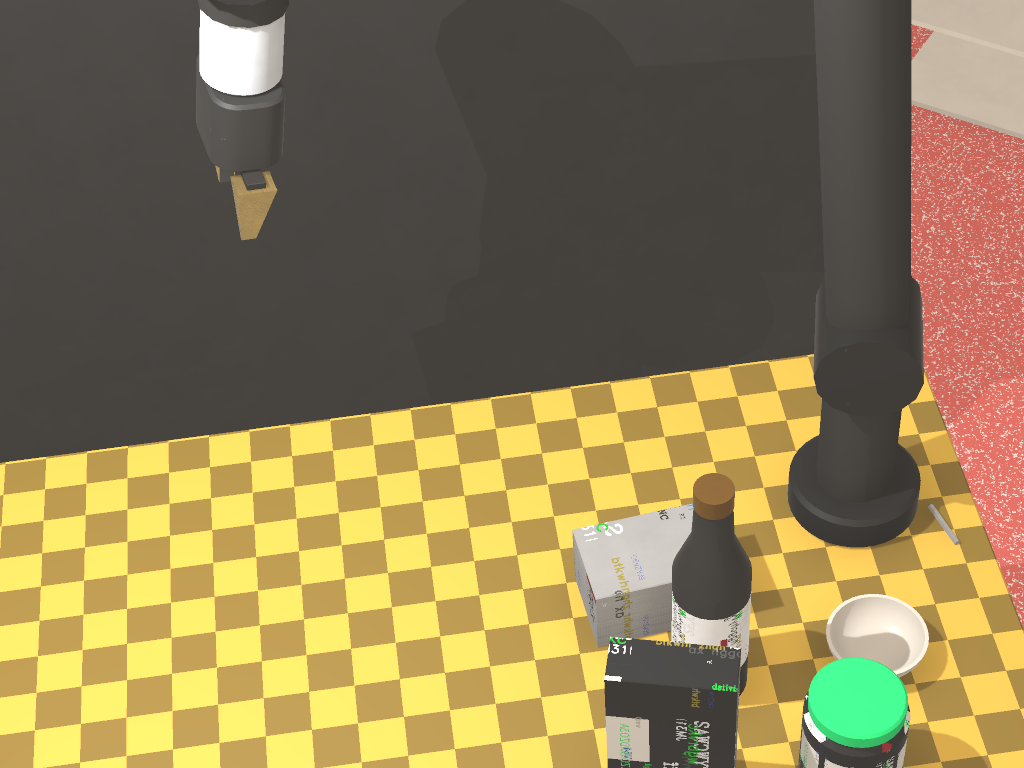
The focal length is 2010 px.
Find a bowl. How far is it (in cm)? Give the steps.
Location: (878, 632)
Edge pixels: (829, 618), (927, 645)
Span in pixels = √((927 − 829)² + (645 − 618)²) = 102 px
True span ≈ 8.0 cm
Depth = focal length × true span ÷ span in pixels = 2010 × 8.0 ÷ 102 = 157.6 cm
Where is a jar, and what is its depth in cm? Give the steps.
Location: (854, 717)
Edge pixels: (803, 712), (909, 712)
Span in pixels = 909 − 803 = 106 px
True span ≈ 7.6 cm
Depth = focal length × true span ÷ span in pixels = 2010 × 7.6 ÷ 106 = 144.1 cm
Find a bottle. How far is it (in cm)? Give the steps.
Location: (713, 575)
Edge pixels: (672, 584), (751, 584)
Span in pixels = 751 − 672 = 79 px
True span ≈ 5.9 cm
Depth = focal length × true span ÷ span in pixels = 2010 × 5.9 ÷ 79 = 150.1 cm
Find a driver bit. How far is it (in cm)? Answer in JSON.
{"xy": [943, 524], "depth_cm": 169.3}
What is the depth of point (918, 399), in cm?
179.9
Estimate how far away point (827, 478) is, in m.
1.675
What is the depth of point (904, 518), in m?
1.677
